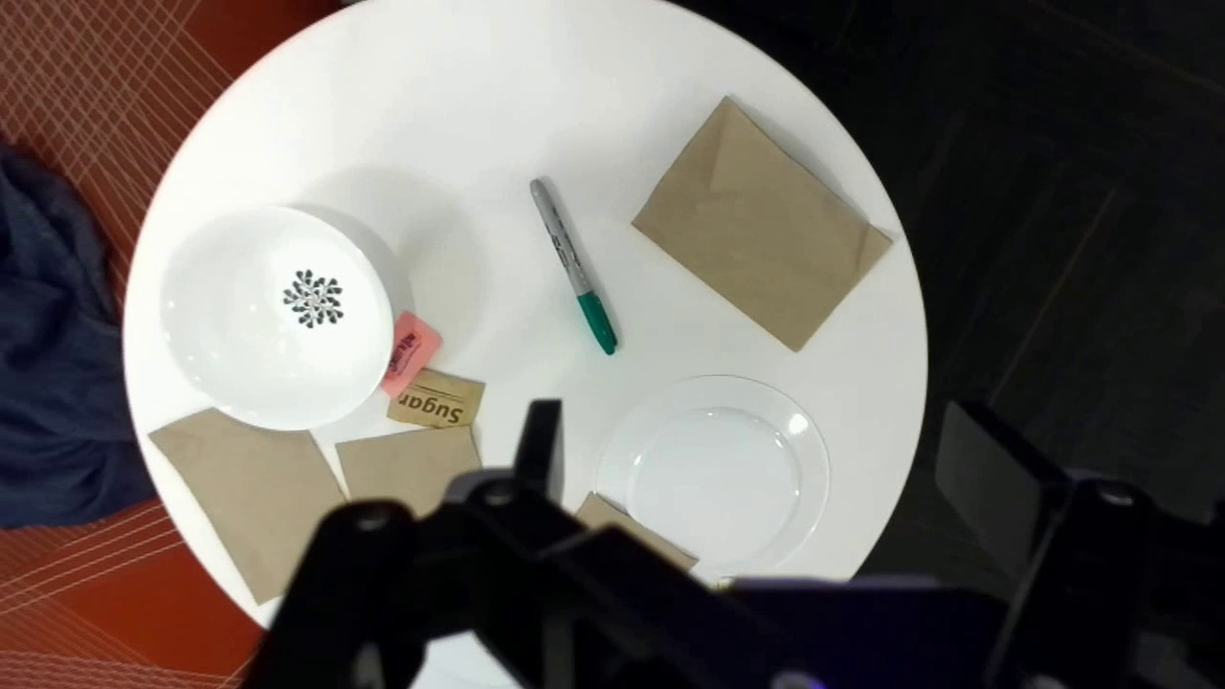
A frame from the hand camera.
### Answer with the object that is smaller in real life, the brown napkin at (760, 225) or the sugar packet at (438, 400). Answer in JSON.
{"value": "sugar packet"}

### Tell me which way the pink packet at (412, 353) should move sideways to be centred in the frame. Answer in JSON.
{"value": "right"}

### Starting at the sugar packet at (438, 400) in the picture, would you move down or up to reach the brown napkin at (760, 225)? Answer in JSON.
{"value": "up"}

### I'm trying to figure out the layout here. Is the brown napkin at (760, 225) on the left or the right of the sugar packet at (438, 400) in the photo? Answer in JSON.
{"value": "right"}

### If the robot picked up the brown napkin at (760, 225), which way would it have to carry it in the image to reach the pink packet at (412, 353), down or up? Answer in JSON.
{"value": "down"}

